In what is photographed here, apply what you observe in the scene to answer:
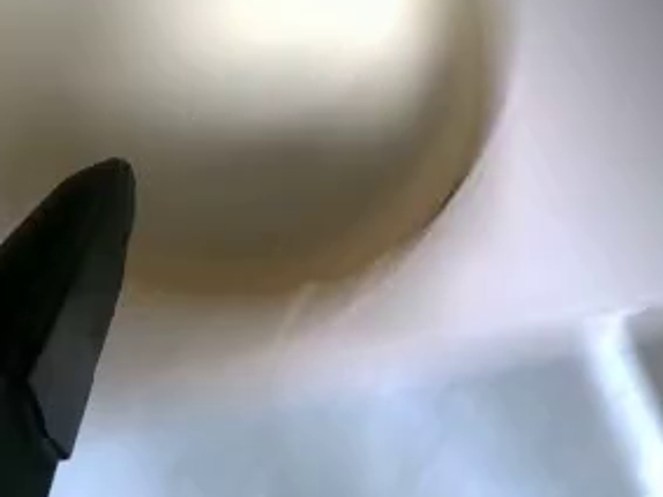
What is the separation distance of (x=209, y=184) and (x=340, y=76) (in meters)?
0.049

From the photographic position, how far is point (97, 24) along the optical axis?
226mm

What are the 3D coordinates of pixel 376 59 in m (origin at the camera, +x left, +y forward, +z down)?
(-0.013, 0.221, -0.056)

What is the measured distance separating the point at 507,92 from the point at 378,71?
0.038 m

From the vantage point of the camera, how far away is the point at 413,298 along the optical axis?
0.208 meters

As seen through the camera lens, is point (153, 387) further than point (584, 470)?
No

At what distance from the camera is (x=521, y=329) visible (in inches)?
8.09

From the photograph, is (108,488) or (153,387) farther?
(108,488)

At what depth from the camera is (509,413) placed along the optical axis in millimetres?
577

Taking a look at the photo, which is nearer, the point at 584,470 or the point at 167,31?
the point at 167,31

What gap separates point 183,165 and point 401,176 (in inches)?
2.49

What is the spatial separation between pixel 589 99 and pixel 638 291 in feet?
0.184

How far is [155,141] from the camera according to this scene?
22.4cm

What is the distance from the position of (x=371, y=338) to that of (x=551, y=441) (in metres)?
0.416

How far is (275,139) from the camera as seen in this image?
223mm

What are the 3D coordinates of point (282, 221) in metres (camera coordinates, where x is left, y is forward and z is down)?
(0.014, 0.222, -0.008)

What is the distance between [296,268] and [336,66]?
60 mm

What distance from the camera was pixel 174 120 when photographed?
0.224 metres

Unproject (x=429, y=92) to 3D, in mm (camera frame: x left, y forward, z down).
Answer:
(-29, 220, -46)

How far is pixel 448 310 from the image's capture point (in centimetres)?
20.7

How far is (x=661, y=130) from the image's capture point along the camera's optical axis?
0.690 feet
